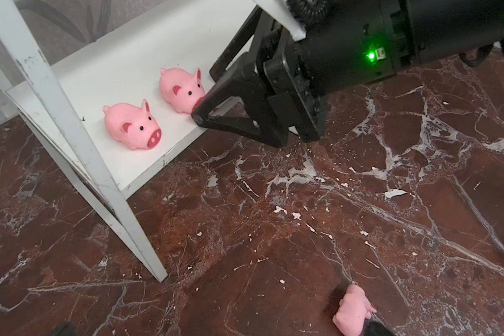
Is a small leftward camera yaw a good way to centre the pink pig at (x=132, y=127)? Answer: Yes.
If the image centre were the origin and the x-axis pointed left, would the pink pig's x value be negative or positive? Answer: Positive.
